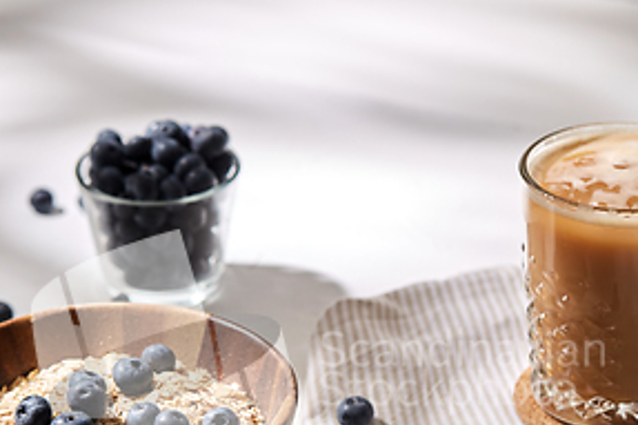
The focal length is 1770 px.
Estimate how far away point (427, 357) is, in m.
0.723
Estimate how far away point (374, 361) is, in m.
0.718
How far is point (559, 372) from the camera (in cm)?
67.7
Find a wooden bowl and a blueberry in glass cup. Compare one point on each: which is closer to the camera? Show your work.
Wooden bowl: at (96, 339), depth ≈ 66.9 cm
Blueberry in glass cup: at (161, 210), depth ≈ 74.6 cm
Compare the depths: 66.9 < 74.6
Closer: wooden bowl
